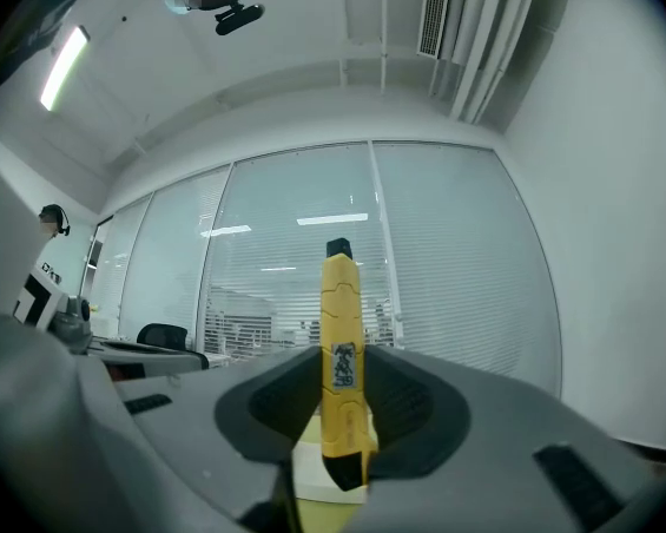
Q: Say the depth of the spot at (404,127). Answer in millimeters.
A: 1103 millimeters or so.
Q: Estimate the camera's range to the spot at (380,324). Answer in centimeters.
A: Somewhere near 75.6 centimeters.
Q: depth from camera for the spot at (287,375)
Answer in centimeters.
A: Approximately 7.4 centimeters.
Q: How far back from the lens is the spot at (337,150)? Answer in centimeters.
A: The spot at (337,150) sits about 109.9 centimeters away.
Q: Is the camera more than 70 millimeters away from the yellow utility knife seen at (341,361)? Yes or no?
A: Yes
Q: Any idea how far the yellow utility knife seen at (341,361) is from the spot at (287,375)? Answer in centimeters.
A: roughly 3.9 centimeters
